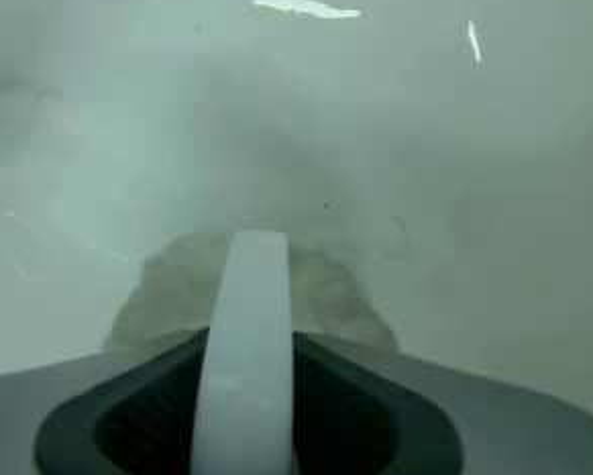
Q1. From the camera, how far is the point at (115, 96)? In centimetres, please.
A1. 22.2

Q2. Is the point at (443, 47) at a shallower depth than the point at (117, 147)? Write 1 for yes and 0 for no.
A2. 1

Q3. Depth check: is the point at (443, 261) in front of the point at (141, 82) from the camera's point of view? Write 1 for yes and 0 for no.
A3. 1

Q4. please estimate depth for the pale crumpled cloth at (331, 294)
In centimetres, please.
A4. 19.6

